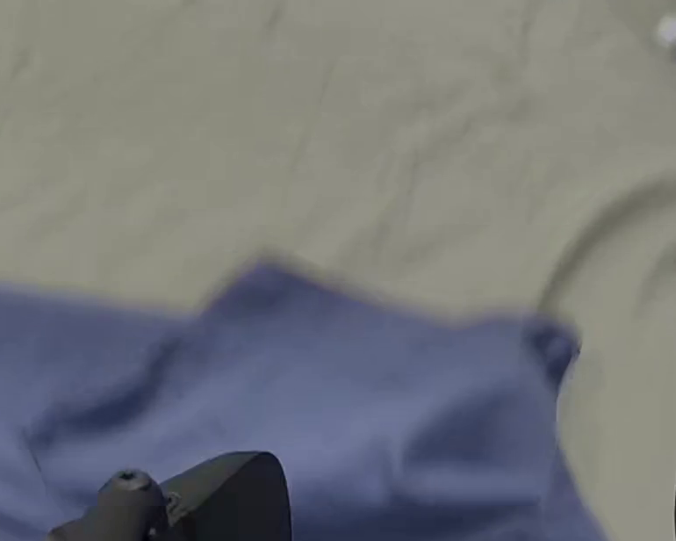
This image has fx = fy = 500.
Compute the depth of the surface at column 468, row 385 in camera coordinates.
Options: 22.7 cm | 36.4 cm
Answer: 22.7 cm
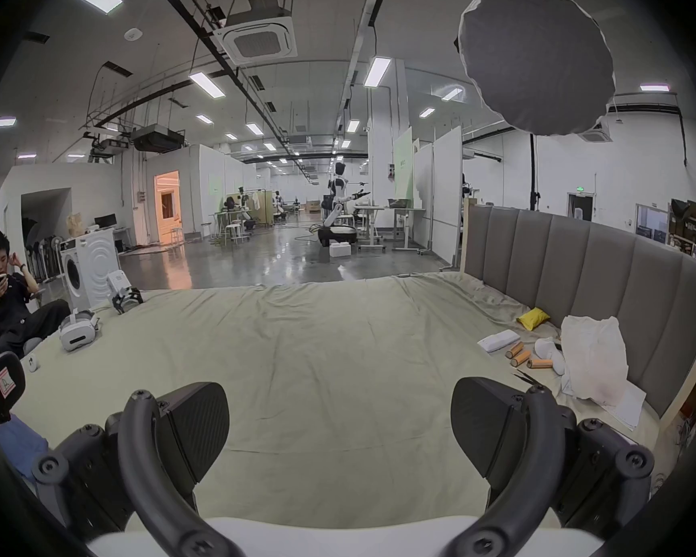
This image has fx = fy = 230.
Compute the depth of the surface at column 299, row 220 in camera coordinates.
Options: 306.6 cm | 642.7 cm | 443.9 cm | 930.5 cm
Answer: 642.7 cm
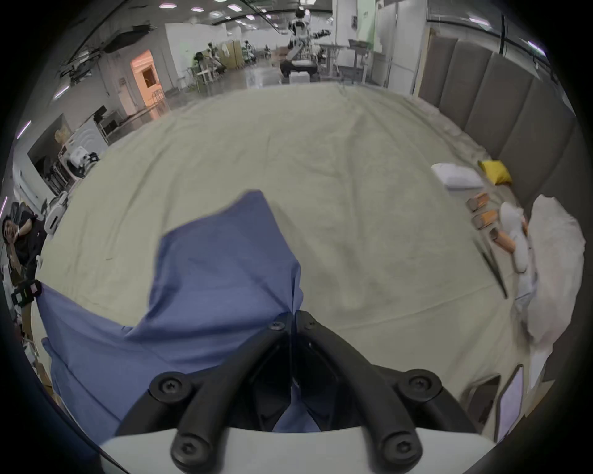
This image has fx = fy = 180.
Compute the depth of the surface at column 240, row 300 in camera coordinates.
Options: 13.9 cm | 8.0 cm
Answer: 13.9 cm
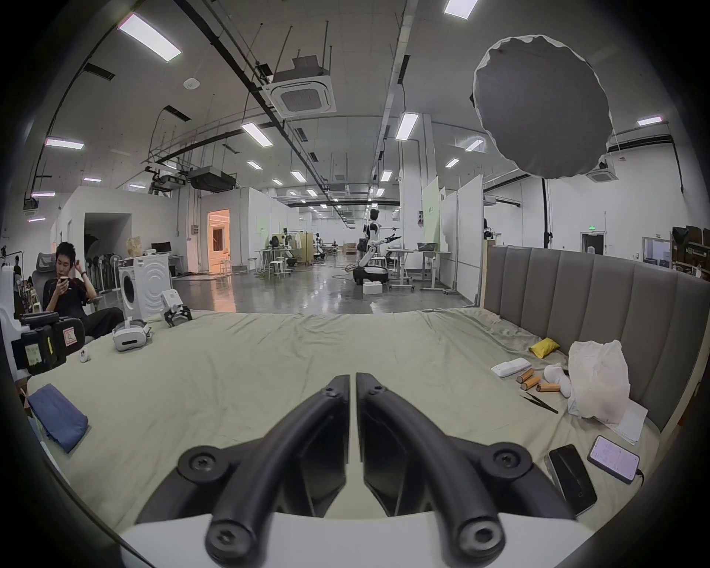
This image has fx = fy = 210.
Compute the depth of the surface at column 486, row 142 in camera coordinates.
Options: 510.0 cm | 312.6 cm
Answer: 510.0 cm
